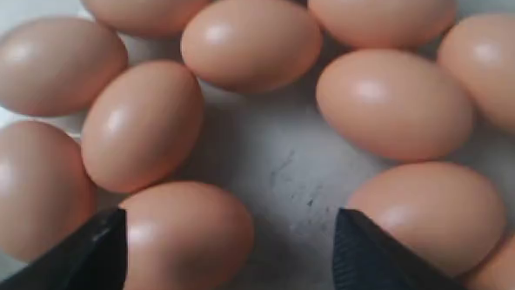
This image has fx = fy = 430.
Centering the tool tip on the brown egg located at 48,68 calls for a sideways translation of 6.9 cm left.
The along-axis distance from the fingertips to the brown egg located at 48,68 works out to 5.8 cm.
